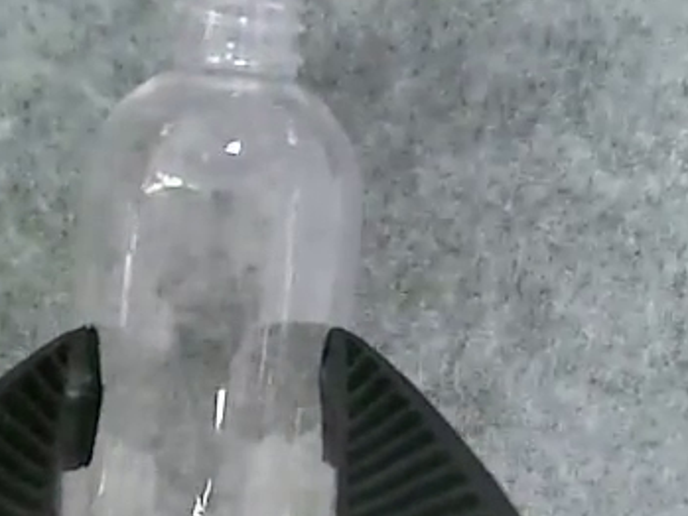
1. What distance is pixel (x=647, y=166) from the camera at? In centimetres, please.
17.2 cm.
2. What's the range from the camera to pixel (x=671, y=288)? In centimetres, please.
17.9 cm.
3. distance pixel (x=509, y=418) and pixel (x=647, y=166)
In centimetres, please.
5.4 cm.
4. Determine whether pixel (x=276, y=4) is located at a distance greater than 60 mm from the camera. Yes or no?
Yes.
